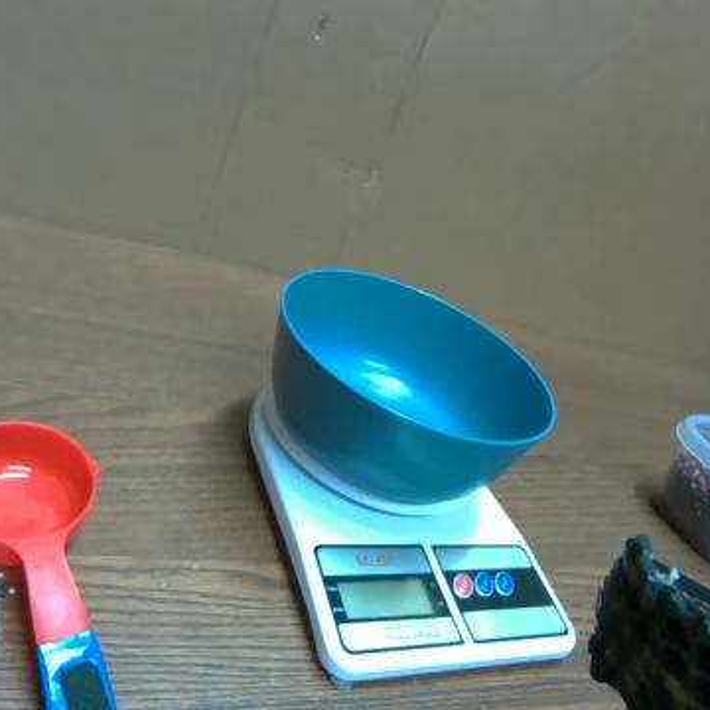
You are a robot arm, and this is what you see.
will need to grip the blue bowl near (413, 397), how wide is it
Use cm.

Approx. 13.5 cm.

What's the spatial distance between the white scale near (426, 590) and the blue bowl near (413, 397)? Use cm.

Approx. 15.2 cm.

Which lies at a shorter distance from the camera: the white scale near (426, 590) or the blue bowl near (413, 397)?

The white scale.

